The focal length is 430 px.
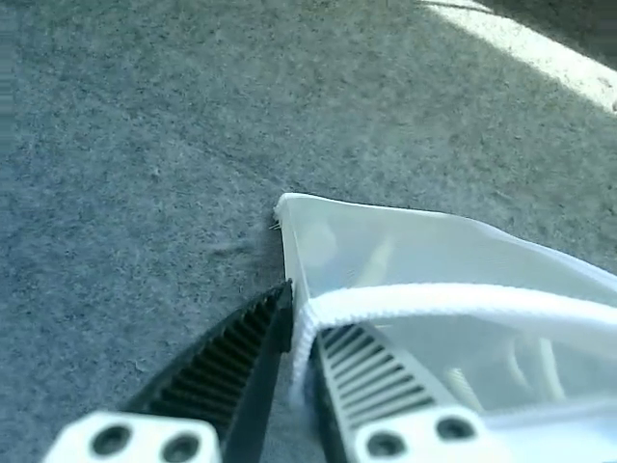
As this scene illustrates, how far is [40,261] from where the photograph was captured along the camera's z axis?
29.5 centimetres

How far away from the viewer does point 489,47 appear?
13.17 inches

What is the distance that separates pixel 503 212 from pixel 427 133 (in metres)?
0.079

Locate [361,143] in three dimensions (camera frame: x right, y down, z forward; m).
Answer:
(0.038, -0.065, 0.318)

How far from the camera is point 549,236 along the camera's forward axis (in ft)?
1.032

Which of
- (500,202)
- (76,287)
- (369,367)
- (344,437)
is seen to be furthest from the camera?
(500,202)

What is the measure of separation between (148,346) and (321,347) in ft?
0.723

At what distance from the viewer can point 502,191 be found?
318 mm

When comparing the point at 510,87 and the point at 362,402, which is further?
the point at 510,87

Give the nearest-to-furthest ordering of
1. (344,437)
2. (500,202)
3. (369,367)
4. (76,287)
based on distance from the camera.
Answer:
(344,437) < (369,367) < (76,287) < (500,202)

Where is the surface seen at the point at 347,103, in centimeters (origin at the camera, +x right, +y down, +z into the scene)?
(2.9, -9.5, 32.3)

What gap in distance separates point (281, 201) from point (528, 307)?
0.211 metres

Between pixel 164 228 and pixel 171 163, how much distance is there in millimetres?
47

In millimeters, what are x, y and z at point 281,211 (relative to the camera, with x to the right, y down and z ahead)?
(-19, -14, 304)

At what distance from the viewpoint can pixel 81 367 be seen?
0.287m

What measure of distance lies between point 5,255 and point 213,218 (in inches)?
5.55

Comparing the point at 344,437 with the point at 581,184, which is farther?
the point at 581,184

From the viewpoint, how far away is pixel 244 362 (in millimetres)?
102

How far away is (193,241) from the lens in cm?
30.2

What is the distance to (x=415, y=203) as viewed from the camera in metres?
0.313

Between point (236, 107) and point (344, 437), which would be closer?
point (344, 437)

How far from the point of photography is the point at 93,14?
12.72 inches

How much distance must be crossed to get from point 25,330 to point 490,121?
357 millimetres
